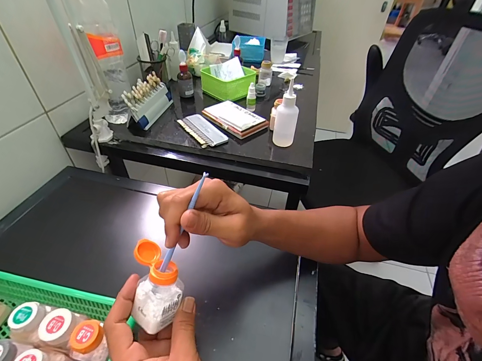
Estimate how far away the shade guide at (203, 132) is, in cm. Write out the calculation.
Endpoints: (177, 120), (227, 141)
Real span ≈ 13.4 cm
Apparent span = √((227 - 177)² + (141 - 120)²) = 54 px
Focal length ≈ 250 px
Depth = focal length × real span / apparent span = 250 × 13.4 / 54 = 62.0 cm
